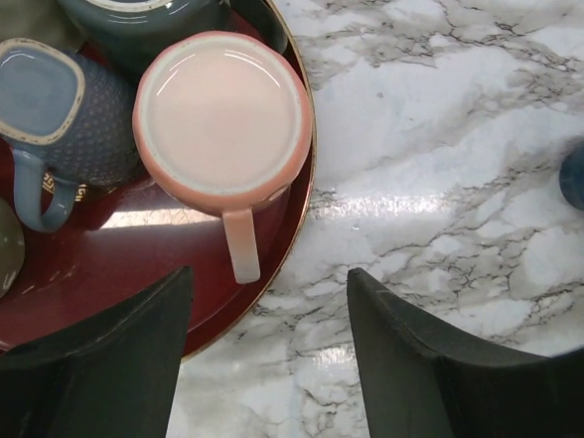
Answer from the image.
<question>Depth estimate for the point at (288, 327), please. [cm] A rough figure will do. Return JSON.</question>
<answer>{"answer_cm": 27}</answer>
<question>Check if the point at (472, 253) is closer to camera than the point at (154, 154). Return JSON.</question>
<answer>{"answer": false}</answer>
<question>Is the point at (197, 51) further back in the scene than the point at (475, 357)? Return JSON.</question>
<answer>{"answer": true}</answer>
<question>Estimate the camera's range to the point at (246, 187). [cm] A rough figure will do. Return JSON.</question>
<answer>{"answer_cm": 17}</answer>
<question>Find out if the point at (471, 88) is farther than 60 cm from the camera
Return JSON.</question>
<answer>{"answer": false}</answer>
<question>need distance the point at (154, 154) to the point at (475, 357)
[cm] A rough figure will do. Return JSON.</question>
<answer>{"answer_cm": 15}</answer>
